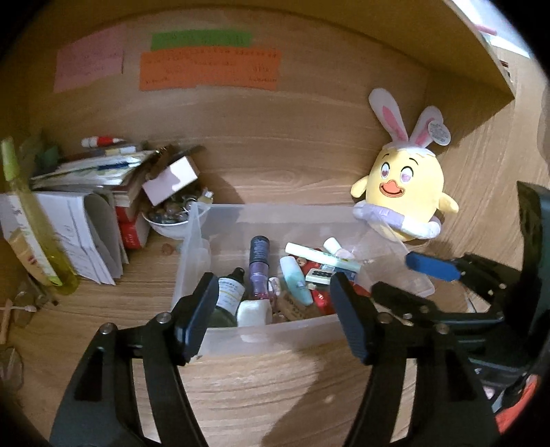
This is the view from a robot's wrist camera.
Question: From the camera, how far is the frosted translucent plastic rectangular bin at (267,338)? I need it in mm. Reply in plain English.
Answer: It's about 153 mm away.

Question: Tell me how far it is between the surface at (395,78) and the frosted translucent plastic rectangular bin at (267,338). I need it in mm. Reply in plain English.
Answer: roughly 455 mm

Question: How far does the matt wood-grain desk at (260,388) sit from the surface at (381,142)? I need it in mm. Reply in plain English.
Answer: approx 446 mm

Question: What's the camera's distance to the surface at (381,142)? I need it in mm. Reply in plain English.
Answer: That's 366 mm.

